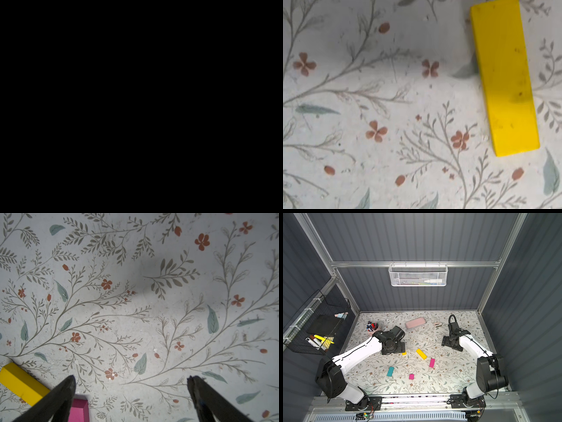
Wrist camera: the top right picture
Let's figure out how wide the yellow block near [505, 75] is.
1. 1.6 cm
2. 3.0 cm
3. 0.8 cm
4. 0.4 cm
2.

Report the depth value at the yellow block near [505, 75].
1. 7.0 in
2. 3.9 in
1.

